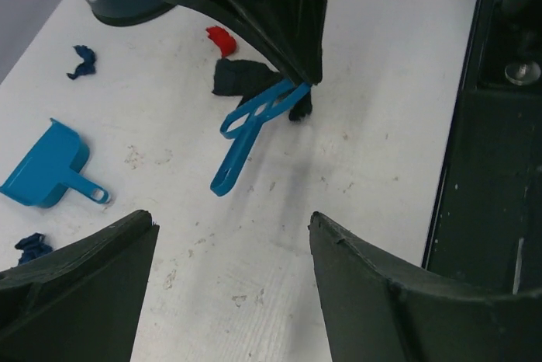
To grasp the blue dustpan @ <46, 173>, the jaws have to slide left.
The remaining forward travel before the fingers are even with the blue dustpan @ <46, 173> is 21.2 cm.
